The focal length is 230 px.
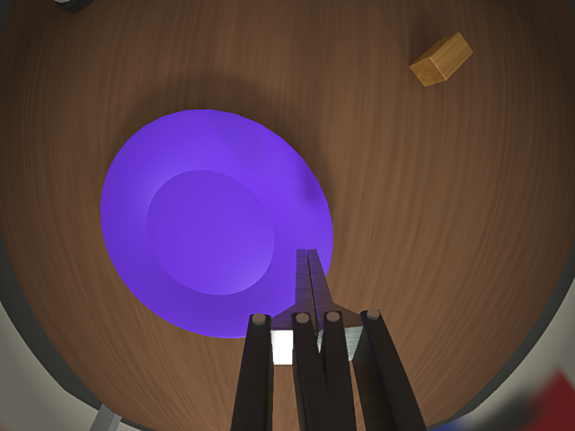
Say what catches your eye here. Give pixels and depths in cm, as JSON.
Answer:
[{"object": "plate", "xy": [212, 220], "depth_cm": 16.1}, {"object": "block", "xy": [441, 59], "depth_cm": 10.1}]

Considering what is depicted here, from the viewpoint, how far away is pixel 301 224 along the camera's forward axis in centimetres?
15.4

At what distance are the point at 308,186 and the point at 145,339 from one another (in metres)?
0.267

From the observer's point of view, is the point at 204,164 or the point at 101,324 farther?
the point at 101,324

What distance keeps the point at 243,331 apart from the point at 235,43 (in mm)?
230

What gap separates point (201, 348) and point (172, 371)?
93 millimetres

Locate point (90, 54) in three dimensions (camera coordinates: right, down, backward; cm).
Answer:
(-18.0, -14.7, -11.2)

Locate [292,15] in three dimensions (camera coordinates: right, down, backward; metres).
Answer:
(0.004, -0.142, -0.117)

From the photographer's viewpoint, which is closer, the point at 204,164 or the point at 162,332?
the point at 204,164

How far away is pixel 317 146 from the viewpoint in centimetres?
14.9

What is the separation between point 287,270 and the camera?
6.63 inches

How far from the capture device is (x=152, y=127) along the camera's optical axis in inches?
4.86

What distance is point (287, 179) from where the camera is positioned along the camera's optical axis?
0.142m

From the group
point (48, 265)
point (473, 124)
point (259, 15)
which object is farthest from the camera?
point (48, 265)

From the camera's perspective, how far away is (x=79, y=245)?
0.563ft

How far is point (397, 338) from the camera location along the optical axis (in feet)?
0.709

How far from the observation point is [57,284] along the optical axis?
0.192 m

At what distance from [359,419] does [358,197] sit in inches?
17.93
